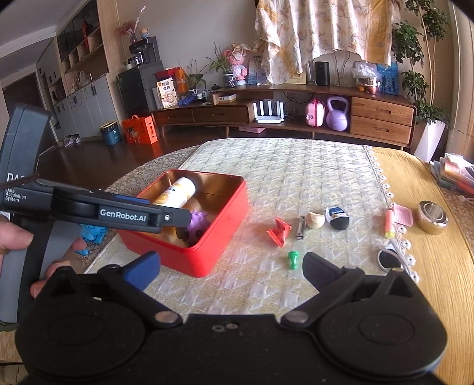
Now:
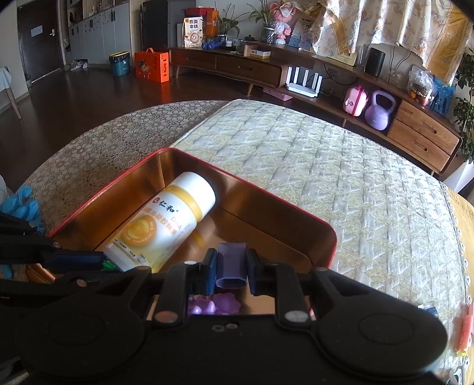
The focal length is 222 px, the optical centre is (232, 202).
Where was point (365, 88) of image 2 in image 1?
[320, 99]
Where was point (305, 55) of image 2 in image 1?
[264, 88]
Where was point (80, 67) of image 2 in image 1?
[73, 142]
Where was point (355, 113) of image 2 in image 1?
[318, 123]
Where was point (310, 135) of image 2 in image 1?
[252, 149]
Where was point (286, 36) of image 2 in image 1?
[244, 76]
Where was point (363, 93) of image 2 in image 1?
[319, 104]
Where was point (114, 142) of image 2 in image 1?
[137, 181]
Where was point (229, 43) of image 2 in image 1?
[200, 96]
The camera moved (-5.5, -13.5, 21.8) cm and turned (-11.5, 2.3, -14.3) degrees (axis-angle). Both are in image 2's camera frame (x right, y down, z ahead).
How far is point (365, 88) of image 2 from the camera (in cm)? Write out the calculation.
Same point in image 1: (320, 99)
Lens distortion: too large to triangulate
Depth ≈ 115.0 cm
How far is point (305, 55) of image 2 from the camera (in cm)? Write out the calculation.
Same point in image 1: (264, 88)
Lens distortion: too large to triangulate
Depth ≈ 122.0 cm
